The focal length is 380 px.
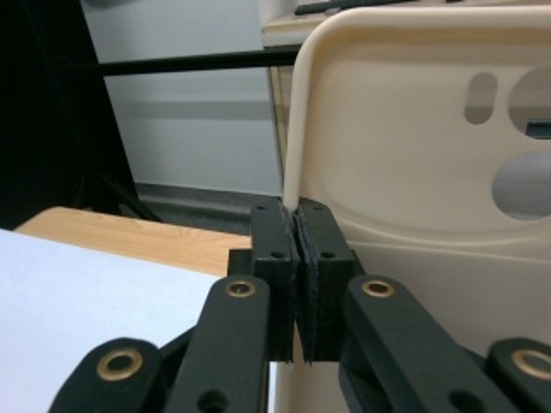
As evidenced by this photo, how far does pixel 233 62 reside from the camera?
1028 millimetres

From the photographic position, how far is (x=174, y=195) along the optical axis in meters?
1.80

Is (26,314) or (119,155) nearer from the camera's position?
(26,314)

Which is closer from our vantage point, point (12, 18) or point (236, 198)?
point (12, 18)

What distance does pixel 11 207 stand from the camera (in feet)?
4.32

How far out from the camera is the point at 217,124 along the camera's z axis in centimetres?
151.7

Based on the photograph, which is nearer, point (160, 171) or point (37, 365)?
point (37, 365)

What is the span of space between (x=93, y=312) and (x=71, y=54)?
122.8 cm

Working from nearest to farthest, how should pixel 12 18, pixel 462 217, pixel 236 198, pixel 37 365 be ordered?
pixel 462 217 < pixel 37 365 < pixel 12 18 < pixel 236 198

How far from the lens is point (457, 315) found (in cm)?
13.9

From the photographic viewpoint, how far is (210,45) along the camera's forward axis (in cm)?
133.1

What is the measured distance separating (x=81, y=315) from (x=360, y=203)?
0.34m

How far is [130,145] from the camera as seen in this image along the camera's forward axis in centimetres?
174.8

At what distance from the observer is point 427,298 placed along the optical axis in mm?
137

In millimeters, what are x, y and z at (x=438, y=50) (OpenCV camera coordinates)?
(46, -45, 109)

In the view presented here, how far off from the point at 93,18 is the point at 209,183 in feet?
2.68

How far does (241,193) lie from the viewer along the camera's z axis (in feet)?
5.45

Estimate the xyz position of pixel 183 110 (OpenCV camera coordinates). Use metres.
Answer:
(-0.386, -0.399, 1.542)

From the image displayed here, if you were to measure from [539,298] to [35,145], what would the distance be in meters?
1.58

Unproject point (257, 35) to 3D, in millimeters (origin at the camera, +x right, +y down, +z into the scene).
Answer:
(-62, -576, 1252)

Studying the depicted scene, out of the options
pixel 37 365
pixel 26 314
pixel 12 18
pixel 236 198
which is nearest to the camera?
pixel 37 365

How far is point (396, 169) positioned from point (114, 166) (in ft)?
5.10
